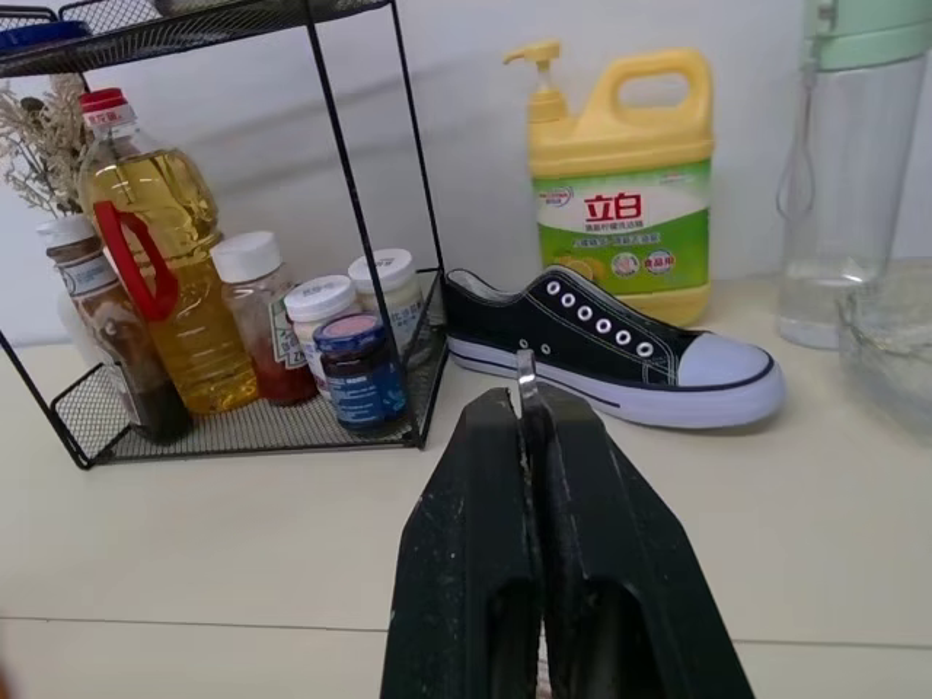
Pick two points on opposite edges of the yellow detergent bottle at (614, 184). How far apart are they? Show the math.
Physical span ≈ 14.0 cm
Opposite edges: (532, 184), (709, 184)
Span in pixels = 709 - 532 = 177 px
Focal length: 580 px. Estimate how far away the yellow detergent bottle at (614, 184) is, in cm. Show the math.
Depth = focal length * physical span / span in pixels = 580 * 14.0 / 177 = 45.9 cm
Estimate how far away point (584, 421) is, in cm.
8.0
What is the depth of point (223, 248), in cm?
46.4
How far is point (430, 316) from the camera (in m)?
0.53
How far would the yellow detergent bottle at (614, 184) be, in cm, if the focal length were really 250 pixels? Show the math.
Depth = focal length * physical span / span in pixels = 250 * 14.0 / 177 = 19.8 cm
